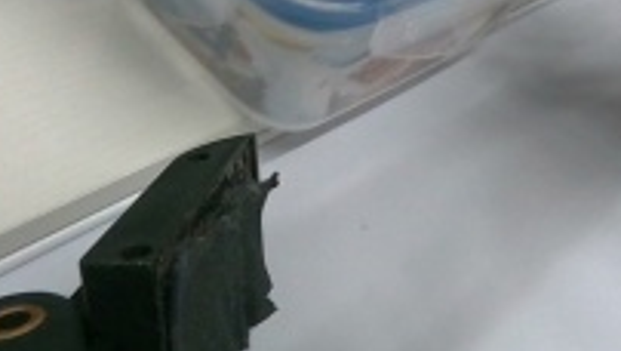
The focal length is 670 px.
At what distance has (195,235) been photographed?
0.080 m

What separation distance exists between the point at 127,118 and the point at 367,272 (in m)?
0.075

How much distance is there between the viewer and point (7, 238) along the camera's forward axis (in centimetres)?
15.8

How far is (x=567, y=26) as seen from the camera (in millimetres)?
282

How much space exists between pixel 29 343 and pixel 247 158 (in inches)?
1.64

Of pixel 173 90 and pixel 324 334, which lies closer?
pixel 324 334

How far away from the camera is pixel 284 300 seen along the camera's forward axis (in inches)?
6.83

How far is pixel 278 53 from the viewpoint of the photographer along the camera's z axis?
16.1 cm

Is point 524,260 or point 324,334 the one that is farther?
point 524,260

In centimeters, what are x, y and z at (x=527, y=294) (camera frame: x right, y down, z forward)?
(6.4, 3.5, 19.0)

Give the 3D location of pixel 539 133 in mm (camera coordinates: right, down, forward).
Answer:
(84, -15, 234)

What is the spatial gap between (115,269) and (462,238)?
0.468 feet

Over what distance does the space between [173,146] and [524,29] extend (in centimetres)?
16.6

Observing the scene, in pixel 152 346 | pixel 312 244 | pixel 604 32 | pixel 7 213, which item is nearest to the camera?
pixel 152 346

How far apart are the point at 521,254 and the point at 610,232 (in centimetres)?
3.8

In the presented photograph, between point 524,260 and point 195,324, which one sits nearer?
point 195,324

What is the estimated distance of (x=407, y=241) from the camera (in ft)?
0.632

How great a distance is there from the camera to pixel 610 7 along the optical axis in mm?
302

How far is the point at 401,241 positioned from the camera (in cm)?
19.2

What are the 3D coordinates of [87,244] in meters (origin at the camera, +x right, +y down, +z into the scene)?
(-0.053, 0.017, 0.172)

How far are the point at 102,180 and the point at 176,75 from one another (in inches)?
1.59

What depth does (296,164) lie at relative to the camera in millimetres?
202

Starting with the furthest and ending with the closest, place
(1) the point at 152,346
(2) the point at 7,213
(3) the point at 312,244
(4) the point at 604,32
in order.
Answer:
(4) the point at 604,32 → (3) the point at 312,244 → (2) the point at 7,213 → (1) the point at 152,346
